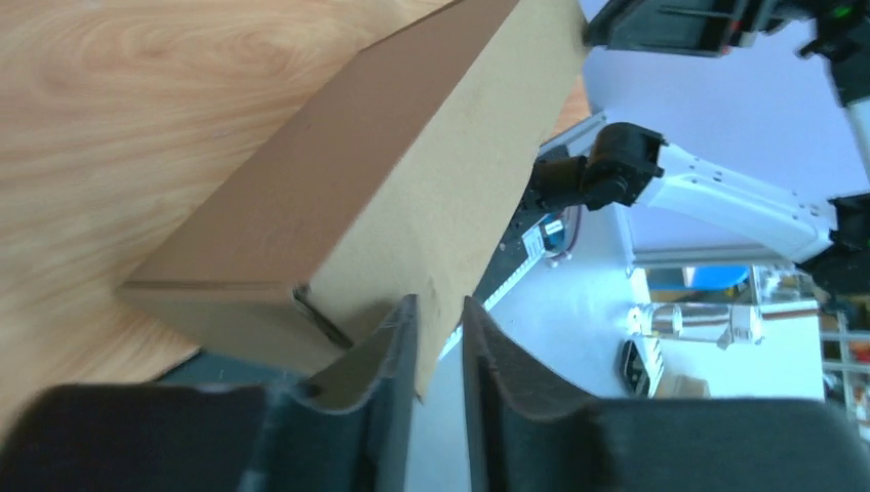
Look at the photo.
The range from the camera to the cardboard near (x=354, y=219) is 14.1 cm.
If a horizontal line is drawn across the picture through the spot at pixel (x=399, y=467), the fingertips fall above it.
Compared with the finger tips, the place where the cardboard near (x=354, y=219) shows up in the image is higher.
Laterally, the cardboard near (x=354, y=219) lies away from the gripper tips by 2.7 cm to the left.
